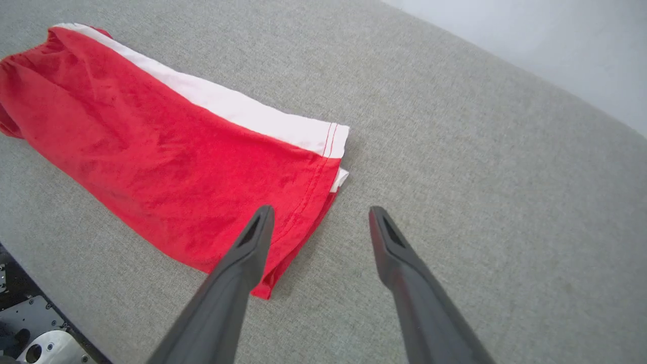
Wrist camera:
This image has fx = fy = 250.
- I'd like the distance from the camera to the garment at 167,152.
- Approx. 8.6 in
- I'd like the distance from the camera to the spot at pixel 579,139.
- Approx. 10.6 in
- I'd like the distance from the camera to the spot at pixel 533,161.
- Approx. 9.8 in
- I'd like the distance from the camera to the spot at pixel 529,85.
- Approx. 11.7 in
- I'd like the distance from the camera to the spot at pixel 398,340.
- Approx. 7.2 in
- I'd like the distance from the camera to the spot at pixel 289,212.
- Approx. 7.9 in
